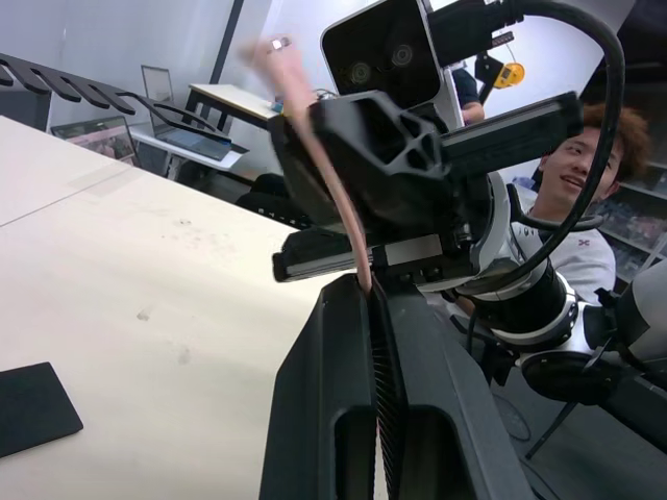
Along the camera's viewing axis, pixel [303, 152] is 7.5 cm out.
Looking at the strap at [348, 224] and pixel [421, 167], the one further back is pixel [421, 167].
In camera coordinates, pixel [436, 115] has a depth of 16.5 cm.
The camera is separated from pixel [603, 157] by 14.5 cm.
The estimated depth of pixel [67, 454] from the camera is 24.0 cm.
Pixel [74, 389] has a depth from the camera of 27.9 cm.
